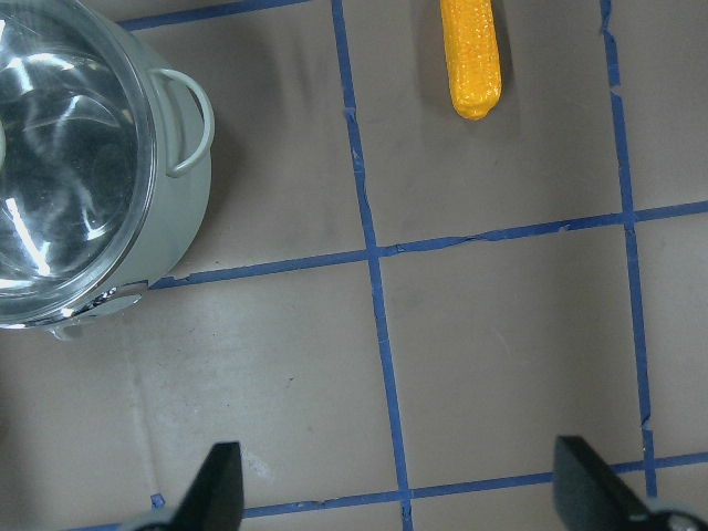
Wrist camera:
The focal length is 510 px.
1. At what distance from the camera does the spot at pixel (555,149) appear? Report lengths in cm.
Approx. 46.2 cm
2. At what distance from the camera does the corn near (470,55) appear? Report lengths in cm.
Approx. 42.2 cm
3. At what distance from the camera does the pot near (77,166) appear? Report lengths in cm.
Approx. 38.8 cm
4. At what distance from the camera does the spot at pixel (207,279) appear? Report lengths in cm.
Approx. 48.4 cm
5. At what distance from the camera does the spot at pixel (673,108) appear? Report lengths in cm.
Approx. 45.5 cm
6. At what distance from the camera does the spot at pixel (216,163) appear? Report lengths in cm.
Approx. 47.3 cm
